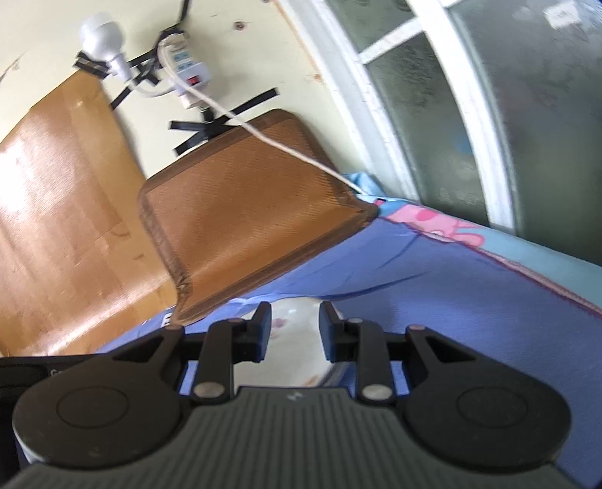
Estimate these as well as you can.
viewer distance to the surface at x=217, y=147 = 0.486 m
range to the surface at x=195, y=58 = 0.449 m
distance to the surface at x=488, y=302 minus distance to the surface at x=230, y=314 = -0.160 m
